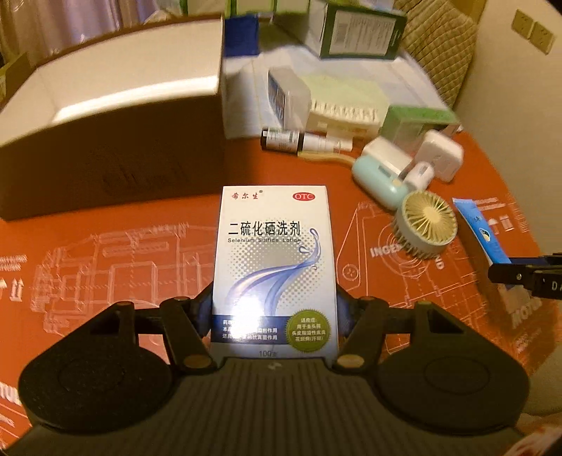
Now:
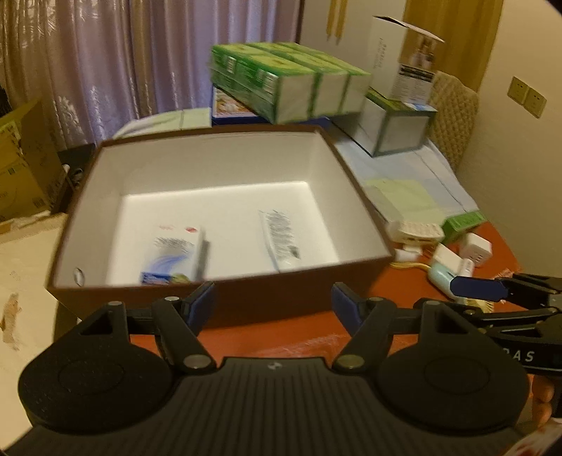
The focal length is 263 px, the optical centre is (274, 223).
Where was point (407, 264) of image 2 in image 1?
[319, 155]
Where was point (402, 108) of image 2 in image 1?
[353, 5]
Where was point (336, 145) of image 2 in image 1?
[281, 48]
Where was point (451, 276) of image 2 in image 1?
[386, 175]
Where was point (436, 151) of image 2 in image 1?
[412, 64]
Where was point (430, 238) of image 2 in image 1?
[358, 124]
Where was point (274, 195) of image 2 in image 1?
[183, 89]
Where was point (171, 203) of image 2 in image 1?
[91, 108]
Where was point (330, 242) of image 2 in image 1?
hidden
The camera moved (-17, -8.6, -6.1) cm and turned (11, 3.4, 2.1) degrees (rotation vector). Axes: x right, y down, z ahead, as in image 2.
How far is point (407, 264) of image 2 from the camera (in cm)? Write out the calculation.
In image 1: (319, 155)
Lens distortion: too large to triangulate
Estimated depth: about 36.2 cm
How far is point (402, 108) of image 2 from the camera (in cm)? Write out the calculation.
In image 1: (353, 5)
Lens distortion: too large to triangulate
Estimated depth: about 48.3 cm
